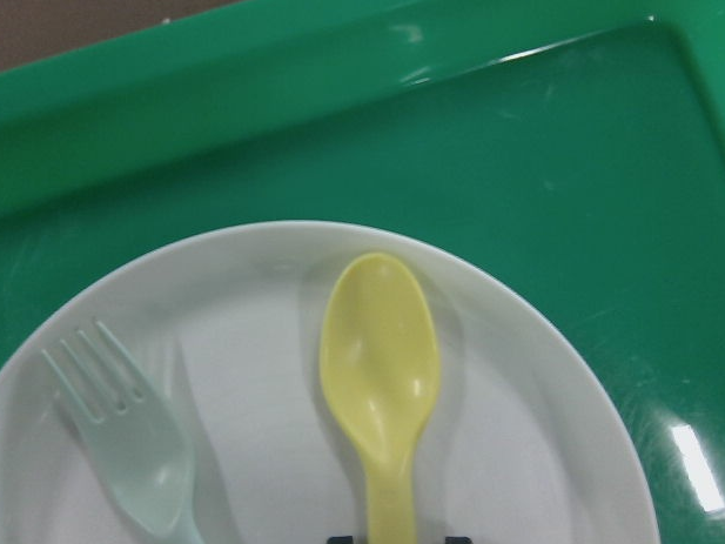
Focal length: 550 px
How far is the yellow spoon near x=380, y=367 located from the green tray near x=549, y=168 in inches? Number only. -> 3.3
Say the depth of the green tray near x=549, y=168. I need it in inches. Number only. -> 6.9
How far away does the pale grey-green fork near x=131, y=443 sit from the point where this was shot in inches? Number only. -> 5.9
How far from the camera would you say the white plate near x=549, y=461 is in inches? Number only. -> 6.2
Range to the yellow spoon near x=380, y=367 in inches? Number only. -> 6.0
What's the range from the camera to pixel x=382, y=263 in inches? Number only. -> 5.9
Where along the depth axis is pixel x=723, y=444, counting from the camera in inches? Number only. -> 6.5
